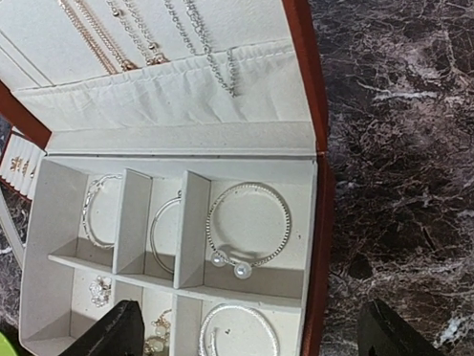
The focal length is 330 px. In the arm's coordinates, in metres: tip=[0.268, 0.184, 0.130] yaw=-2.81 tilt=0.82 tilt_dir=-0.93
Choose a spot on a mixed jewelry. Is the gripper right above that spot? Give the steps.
Mixed jewelry: at (242, 268)
Where the gripper would land: (306, 288)
Error right in the image ≈ -0.040 m
Error up in the image ≈ 0.014 m
Image right, in the arm's axes = (cos(yaw), sin(yaw)) = (cos(-2.81), sin(-2.81)) = (-0.946, -0.326)
Image up, in the arm's axes = (-sin(yaw), cos(yaw)) = (0.326, -0.946)
Move = error right × image right + error up × image up = -0.040 × (-0.946, -0.326) + 0.014 × (0.326, -0.946) = (0.042, 0.000) m
New position = tip + move = (0.268, 0.184) + (0.042, 0.000) = (0.310, 0.184) m
Distance to move = √(0.042² + 0.000²) = 0.042 m
Lined up (within 0.02 m)? 0.042 ≥ 0.02, so no
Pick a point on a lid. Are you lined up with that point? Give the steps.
Lid: at (244, 0)
Where the gripper would land: (306, 288)
Error right in the image ≈ 0.002 m
Error up in the image ≈ 0.114 m
Image right, in the arm's axes = (cos(yaw), sin(yaw)) = (cos(-2.81), sin(-2.81)) = (-0.946, -0.326)
Image up, in the arm's axes = (-sin(yaw), cos(yaw)) = (0.326, -0.946)
Move = error right × image right + error up × image up = 0.002 × (-0.946, -0.326) + 0.114 × (0.326, -0.946) = (0.035, -0.108) m
New position = tip + move = (0.268, 0.184) + (0.035, -0.108) = (0.303, 0.076) m
Distance to move = √(0.035² + (-0.108)²) = 0.114 m
Lined up (within 0.02 m)? 0.114 ≥ 0.02, so no
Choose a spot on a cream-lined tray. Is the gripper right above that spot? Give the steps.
Cream-lined tray: at (57, 313)
Where the gripper would land: (306, 288)
Error right in the image ≈ -0.216 m
Error up in the image ≈ -0.041 m
Image right, in the arm's axes = (cos(yaw), sin(yaw)) = (cos(-2.81), sin(-2.81)) = (-0.946, -0.326)
Image up, in the arm's axes = (-sin(yaw), cos(yaw)) = (0.326, -0.946)
Move = error right × image right + error up × image up = -0.216 × (-0.946, -0.326) + (-0.041) × (0.326, -0.946) = (0.191, 0.109) m
New position = tip + move = (0.268, 0.184) + (0.191, 0.109) = (0.459, 0.293) m
Distance to move = √(0.191² + 0.109²) = 0.220 m
Lined up (within 0.02 m)? 0.220 ≥ 0.02, so no
